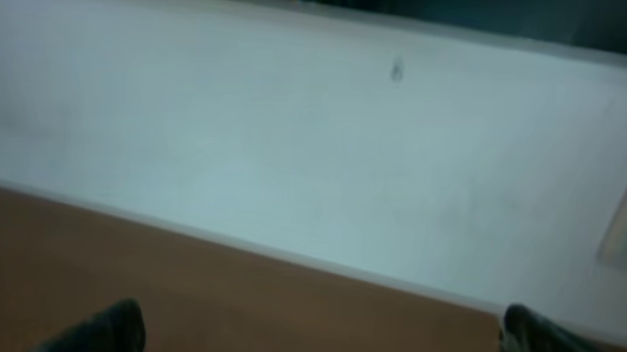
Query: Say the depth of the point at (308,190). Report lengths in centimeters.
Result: 61.7cm
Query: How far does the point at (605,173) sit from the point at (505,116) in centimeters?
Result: 15.8cm
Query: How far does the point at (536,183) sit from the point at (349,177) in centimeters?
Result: 26.9cm
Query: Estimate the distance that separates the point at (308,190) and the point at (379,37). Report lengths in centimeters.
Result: 25.2cm
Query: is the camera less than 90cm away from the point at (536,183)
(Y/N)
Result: Y
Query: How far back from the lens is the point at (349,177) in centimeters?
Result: 59.4cm
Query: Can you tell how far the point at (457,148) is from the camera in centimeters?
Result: 54.6cm
